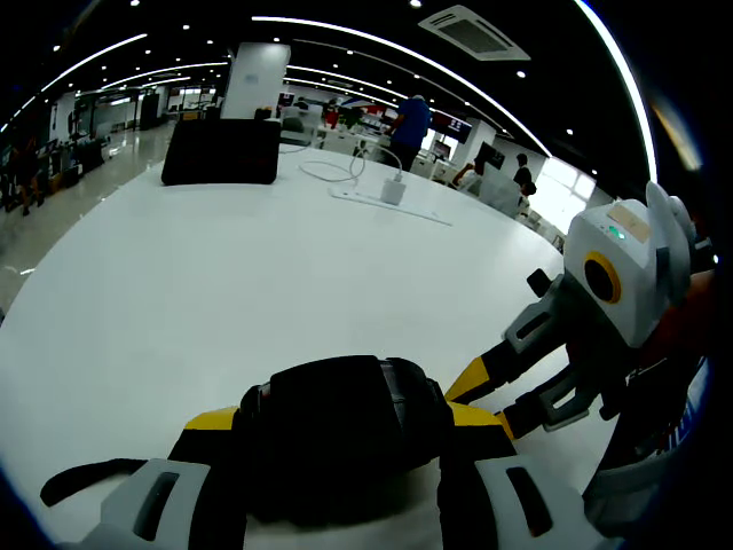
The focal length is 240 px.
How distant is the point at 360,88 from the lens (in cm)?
486.2

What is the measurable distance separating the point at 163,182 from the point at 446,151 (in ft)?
14.206

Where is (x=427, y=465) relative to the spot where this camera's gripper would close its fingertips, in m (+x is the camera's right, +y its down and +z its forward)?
(0.047, 0.058, 0.009)

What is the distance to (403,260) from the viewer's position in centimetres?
32.3

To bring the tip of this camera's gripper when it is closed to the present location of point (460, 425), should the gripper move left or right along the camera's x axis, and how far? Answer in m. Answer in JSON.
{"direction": "right", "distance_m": 0.040}

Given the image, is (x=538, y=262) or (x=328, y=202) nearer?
(x=328, y=202)

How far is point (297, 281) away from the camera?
0.753 feet

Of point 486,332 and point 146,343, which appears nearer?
point 146,343

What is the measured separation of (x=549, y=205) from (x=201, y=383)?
6602 millimetres

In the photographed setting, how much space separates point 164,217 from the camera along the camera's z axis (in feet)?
0.819

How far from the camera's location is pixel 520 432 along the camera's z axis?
101 millimetres

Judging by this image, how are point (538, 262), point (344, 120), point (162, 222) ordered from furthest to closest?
point (344, 120)
point (538, 262)
point (162, 222)

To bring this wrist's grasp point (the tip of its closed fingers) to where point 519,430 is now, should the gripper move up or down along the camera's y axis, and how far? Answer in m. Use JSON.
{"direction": "down", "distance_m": 0.026}

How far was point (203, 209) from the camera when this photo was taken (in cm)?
28.8

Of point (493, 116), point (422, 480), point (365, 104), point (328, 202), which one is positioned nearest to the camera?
point (422, 480)

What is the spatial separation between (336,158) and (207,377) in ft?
2.796

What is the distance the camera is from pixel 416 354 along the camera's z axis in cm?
20.0

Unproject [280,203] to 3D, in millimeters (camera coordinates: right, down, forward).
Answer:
(-115, -138, 360)

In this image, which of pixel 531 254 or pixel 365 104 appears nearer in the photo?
pixel 531 254

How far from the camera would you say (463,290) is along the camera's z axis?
0.311 meters

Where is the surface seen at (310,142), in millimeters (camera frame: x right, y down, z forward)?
(-514, -1848, 2625)

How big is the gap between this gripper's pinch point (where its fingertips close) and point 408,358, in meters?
0.091

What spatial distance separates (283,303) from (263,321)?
2.7 centimetres

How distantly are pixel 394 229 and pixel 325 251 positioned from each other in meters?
0.165

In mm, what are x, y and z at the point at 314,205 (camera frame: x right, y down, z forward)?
(-62, -140, 384)

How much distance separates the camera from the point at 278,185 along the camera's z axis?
1.402 ft

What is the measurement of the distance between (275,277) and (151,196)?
1.004 feet
